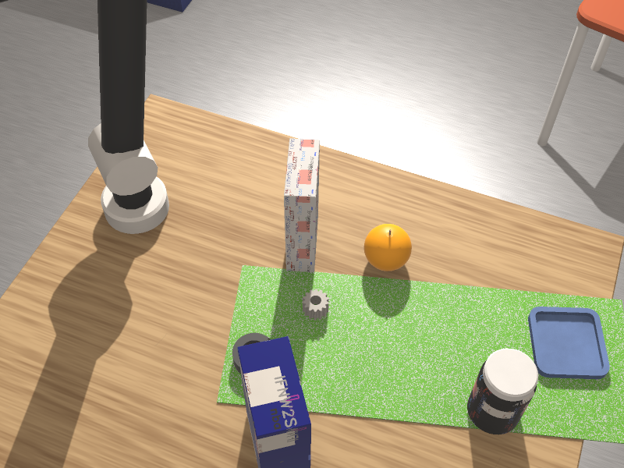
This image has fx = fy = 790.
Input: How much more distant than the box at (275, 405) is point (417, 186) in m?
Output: Looks like 0.388 m.
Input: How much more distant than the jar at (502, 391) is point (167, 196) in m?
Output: Looks like 0.267 m.
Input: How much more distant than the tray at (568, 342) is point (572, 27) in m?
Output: Looks like 1.551 m.
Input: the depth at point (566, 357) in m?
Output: That's 1.003 m.
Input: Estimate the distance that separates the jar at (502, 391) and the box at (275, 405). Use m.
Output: Close to 0.255 m.
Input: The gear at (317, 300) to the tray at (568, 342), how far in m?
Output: Roughly 0.326 m.
